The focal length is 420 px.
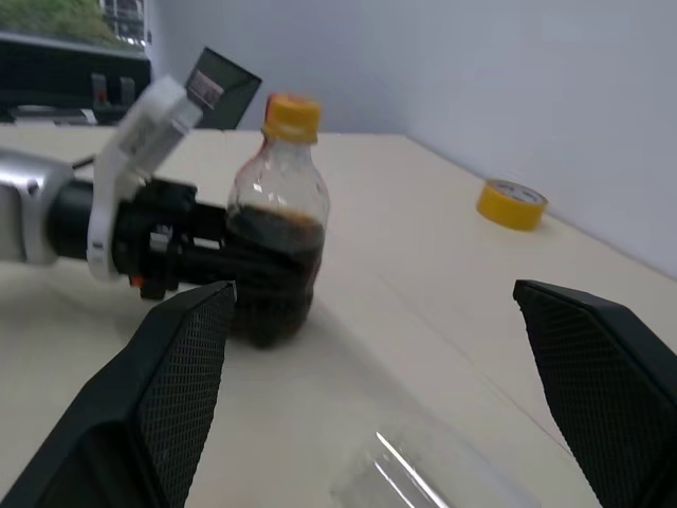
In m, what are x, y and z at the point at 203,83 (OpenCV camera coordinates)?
(-0.310, -0.403, 0.984)

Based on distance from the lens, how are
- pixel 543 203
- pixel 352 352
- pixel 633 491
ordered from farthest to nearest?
1. pixel 543 203
2. pixel 352 352
3. pixel 633 491

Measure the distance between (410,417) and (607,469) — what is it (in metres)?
0.20

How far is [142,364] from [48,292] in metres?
0.27

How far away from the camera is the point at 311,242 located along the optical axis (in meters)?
0.25

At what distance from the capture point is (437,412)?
267 millimetres

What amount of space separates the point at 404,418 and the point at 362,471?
4.9 centimetres

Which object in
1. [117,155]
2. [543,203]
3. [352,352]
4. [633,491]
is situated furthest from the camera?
[543,203]

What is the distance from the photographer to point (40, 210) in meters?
0.21

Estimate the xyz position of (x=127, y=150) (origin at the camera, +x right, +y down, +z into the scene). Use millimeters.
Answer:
(-103, -51, 205)

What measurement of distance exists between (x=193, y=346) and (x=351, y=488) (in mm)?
172

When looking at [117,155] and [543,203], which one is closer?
[117,155]

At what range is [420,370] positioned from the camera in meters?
0.30

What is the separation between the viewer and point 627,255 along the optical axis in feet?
1.97

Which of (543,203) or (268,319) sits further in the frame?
(543,203)

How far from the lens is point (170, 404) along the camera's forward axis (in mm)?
66

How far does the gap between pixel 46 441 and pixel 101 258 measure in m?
0.19

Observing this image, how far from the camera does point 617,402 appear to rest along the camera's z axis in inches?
2.62

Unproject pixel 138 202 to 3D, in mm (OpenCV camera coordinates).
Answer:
(-106, -27, 223)

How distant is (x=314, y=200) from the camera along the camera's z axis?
24.5 centimetres

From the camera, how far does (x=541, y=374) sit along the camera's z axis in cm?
9.2

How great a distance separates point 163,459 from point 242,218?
182mm
